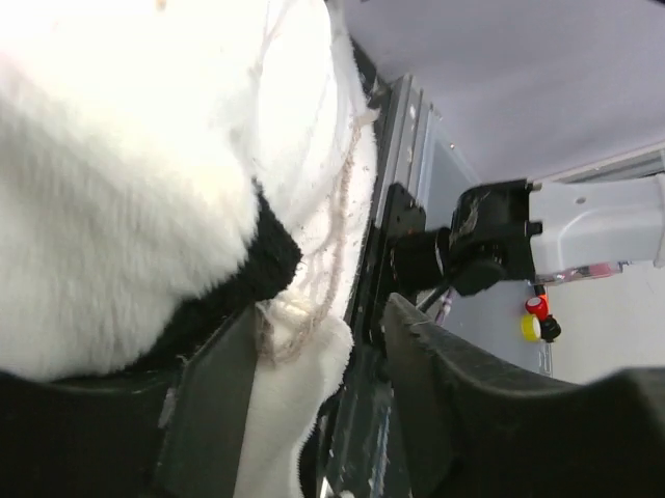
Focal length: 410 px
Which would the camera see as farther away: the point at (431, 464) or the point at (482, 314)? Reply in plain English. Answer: The point at (482, 314), it's more distant.
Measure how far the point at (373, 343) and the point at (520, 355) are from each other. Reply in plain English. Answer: Roughly 409 millimetres in a straight line.
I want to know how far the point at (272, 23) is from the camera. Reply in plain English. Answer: I'd estimate 136 millimetres.
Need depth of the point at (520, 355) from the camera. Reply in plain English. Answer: Roughly 677 millimetres.
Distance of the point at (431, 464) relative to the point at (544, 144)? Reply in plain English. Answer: 654 millimetres
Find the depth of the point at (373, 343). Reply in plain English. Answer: Approximately 391 millimetres.
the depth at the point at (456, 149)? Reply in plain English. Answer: Around 654 millimetres.
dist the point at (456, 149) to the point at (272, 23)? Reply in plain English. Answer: Roughly 573 millimetres in a straight line.
